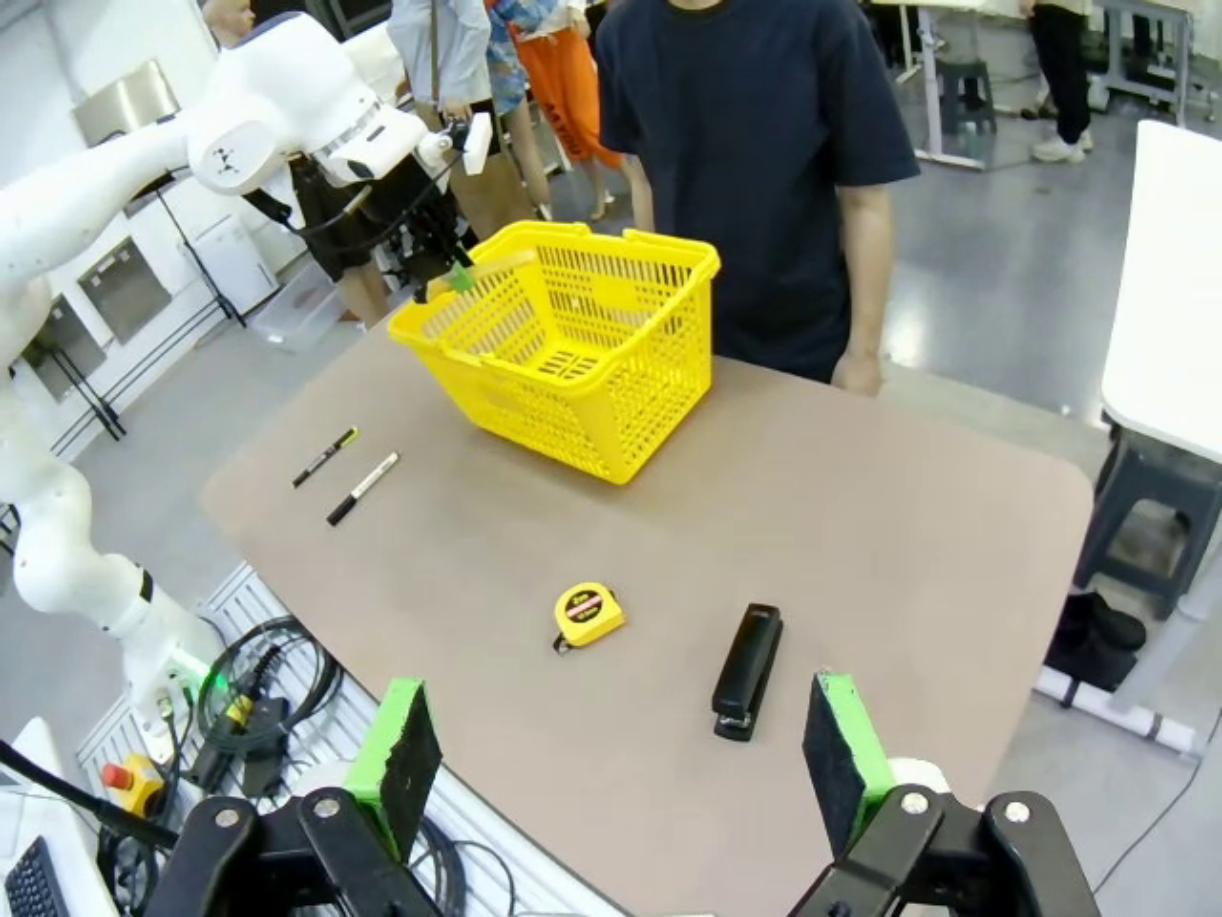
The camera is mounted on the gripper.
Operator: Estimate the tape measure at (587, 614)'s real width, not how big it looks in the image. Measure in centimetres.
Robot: 6.1
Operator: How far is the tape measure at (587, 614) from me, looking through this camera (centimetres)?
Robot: 66.6
